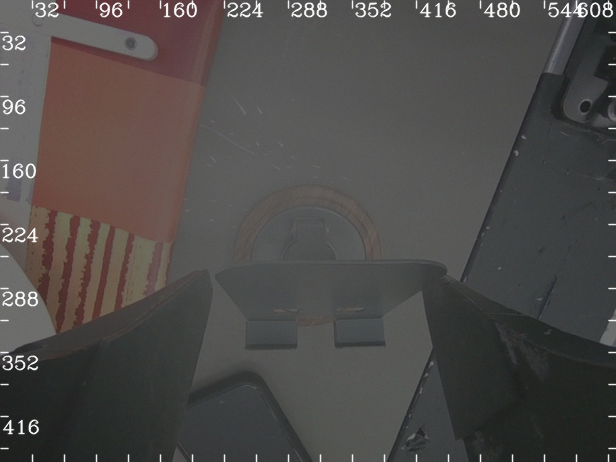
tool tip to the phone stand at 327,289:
2.5 cm
